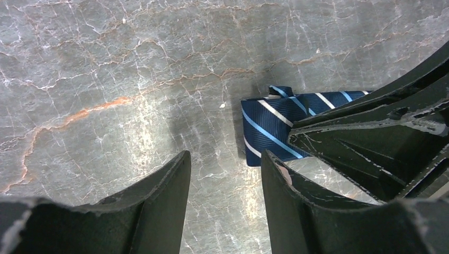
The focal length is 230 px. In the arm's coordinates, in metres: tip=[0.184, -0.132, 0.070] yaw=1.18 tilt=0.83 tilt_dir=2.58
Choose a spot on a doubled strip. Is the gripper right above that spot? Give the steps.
Doubled strip: at (253, 124)
Where the gripper would land: (213, 143)
Error right in the image ≈ 0.029 m
Error up in the image ≈ 0.018 m
Image right, in the arm's axes = (cos(yaw), sin(yaw)) = (cos(1.18), sin(1.18)) = (0.381, 0.925)
Image up, in the arm's axes = (-sin(yaw), cos(yaw)) = (-0.925, 0.381)
Move = error right × image right + error up × image up = 0.029 × (0.381, 0.925) + 0.018 × (-0.925, 0.381) = (-0.006, 0.034) m
Target = tip + move = (0.184, -0.132) + (-0.006, 0.034) = (0.178, -0.098) m
Length of the move = √((-0.006)² + 0.034²) = 0.035 m
Lined up (within 0.02 m)? 0.035 ≥ 0.02, so no
